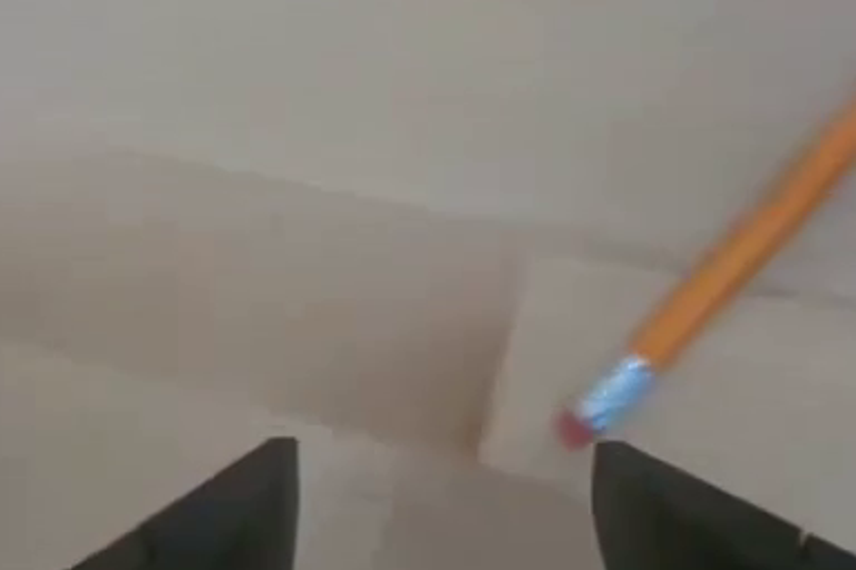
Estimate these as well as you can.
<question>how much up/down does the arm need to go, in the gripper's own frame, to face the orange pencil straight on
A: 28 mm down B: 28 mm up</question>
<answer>B</answer>
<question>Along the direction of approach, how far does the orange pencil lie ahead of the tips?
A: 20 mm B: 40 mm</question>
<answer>B</answer>
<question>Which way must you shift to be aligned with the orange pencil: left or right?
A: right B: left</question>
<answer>A</answer>
